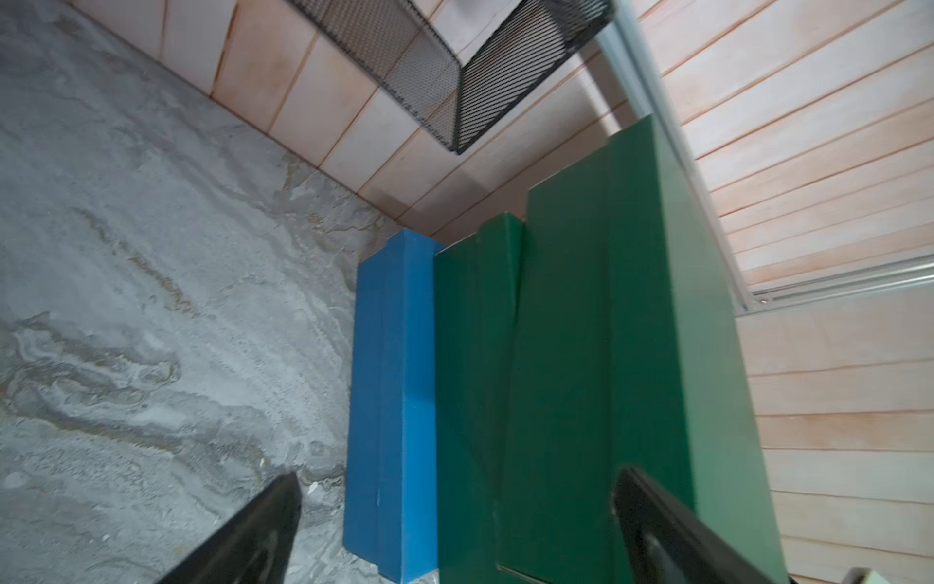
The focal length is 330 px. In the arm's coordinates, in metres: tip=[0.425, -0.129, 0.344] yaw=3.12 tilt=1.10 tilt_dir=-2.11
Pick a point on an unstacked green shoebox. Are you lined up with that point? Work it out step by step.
Unstacked green shoebox: at (478, 266)
Spot straight below the gripper: (216, 463)
Gap right in the picture: about 0.150 m
Gap up in the picture: about 0.176 m
Picture right, in the arm's axes = (cos(yaw), sin(yaw)) = (cos(3.12), sin(3.12)) = (-1.000, 0.022)
Picture up, in the arm's axes = (-sin(yaw), cos(yaw)) = (-0.022, -1.000)
Move = gap right * picture right + gap up * picture up = 0.150 * (-1.000, 0.022) + 0.176 * (-0.022, -1.000) = (-0.154, -0.173) m
Goal = tip + move = (0.425, -0.129) + (-0.154, -0.173) = (0.271, -0.302) m
Length of the move = sqrt((-0.154)^2 + (-0.173)^2) = 0.232 m
Lined up (within 0.02 m)? 0.232 >= 0.02, so no
